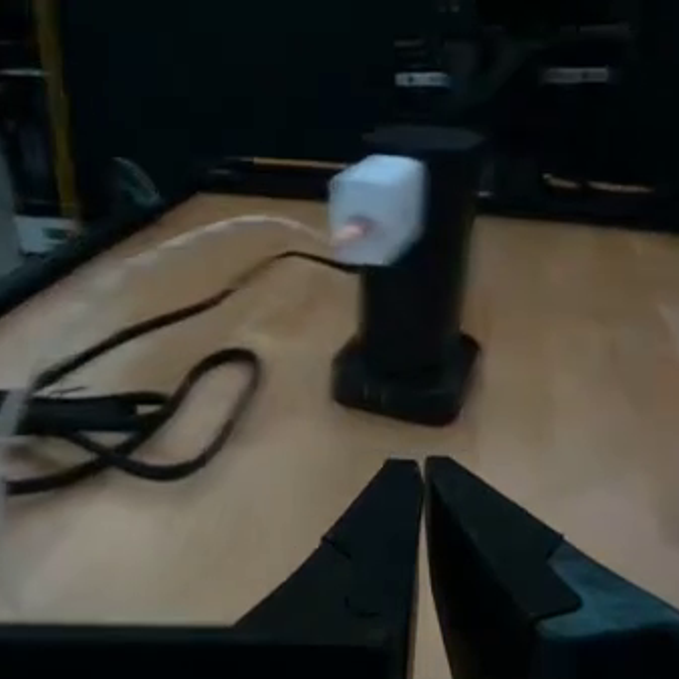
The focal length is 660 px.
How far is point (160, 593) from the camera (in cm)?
26.8
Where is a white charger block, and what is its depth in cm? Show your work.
Pixel: (379, 188)
Opposite edges: (377, 156), (377, 264)
Size in the image = 264 − 156 = 108 px
True size ≈ 5.0 cm
Depth = focal length × true size / size in the image = 660 × 5.0 / 108 = 30.6 cm
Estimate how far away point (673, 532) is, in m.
0.303
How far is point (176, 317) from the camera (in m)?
0.481
